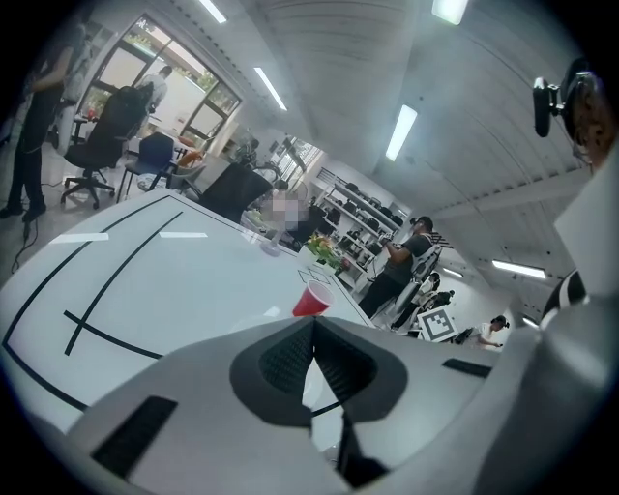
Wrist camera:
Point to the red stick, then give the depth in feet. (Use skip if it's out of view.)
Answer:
skip
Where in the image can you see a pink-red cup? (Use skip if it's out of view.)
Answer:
(312, 299)
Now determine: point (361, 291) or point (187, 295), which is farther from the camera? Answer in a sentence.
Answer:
Point (361, 291) is further.
